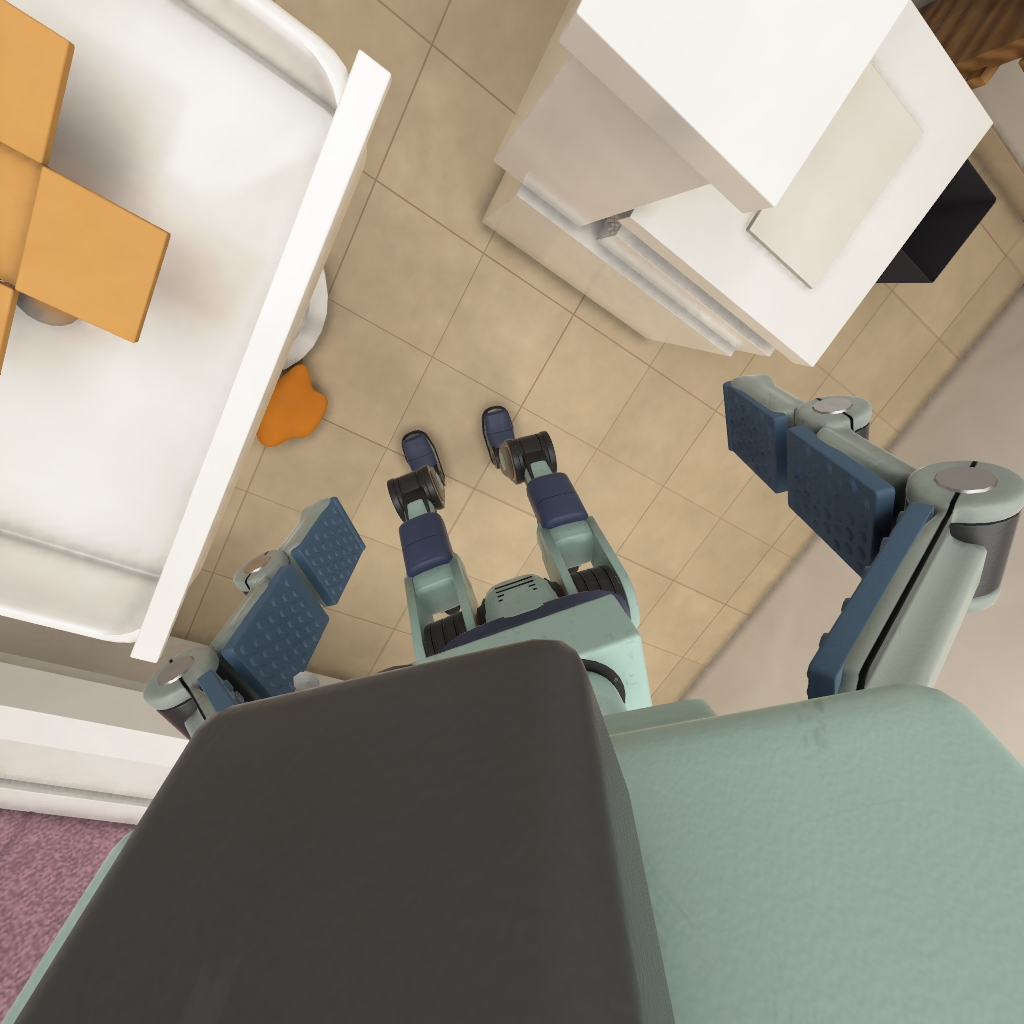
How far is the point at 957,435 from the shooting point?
1639 mm

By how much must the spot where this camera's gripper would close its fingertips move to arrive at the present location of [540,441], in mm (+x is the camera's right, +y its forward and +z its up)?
(54, 829, 133)

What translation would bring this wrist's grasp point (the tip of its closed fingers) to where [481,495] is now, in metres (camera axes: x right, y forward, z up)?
(-0.105, 1.389, 0.040)

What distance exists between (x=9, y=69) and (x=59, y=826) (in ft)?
4.375

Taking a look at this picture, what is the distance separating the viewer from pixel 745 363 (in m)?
1.557

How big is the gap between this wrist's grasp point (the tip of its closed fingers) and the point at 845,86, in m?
0.530

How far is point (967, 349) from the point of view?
5.619 feet

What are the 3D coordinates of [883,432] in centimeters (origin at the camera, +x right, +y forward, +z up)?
(138.9, 179.1, 29.7)

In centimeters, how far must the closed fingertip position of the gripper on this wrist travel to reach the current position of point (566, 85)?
54.6

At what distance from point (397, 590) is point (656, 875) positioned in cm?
167.5

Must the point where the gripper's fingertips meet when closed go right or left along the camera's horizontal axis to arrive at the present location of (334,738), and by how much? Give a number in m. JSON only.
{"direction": "left", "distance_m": 0.017}

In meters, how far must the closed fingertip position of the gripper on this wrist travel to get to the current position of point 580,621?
0.405

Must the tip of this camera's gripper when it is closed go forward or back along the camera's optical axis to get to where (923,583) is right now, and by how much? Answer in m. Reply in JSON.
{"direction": "back", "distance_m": 0.095}

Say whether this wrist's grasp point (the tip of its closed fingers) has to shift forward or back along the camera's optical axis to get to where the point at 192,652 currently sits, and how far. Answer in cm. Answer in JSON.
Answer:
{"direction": "back", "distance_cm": 5.5}

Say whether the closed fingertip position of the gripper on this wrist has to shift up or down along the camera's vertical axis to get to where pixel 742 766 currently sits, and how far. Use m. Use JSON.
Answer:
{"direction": "down", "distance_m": 0.037}

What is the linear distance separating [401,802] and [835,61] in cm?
63.2

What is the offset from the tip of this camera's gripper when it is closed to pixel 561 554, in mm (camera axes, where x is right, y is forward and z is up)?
(82, 668, -89)

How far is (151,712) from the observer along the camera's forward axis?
3.111ft

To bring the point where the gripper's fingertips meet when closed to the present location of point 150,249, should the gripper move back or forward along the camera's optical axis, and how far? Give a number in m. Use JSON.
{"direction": "forward", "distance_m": 0.268}

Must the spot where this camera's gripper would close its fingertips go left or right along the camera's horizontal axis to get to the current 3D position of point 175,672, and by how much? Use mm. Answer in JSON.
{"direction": "left", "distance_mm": 83}
